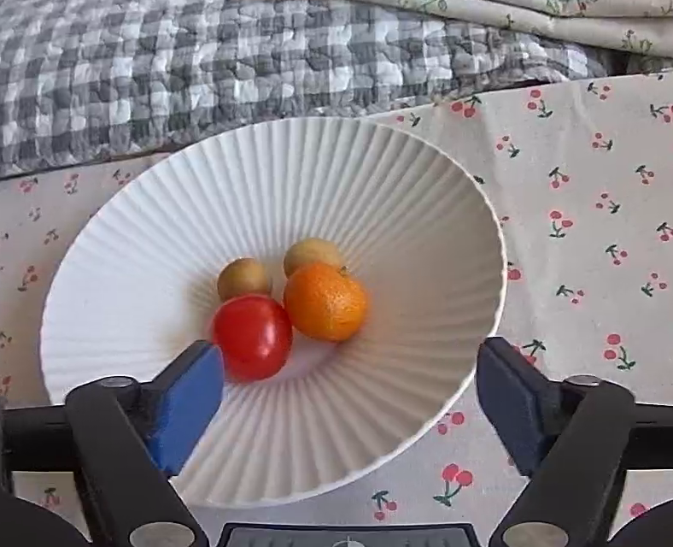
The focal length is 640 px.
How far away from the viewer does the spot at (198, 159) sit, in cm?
34.6 cm
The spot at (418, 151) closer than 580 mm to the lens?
Yep
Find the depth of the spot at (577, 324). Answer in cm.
27.8 cm
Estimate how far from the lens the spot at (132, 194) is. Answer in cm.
33.5 cm
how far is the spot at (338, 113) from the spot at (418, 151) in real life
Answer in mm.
90 mm
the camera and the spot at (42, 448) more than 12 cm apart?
Nope
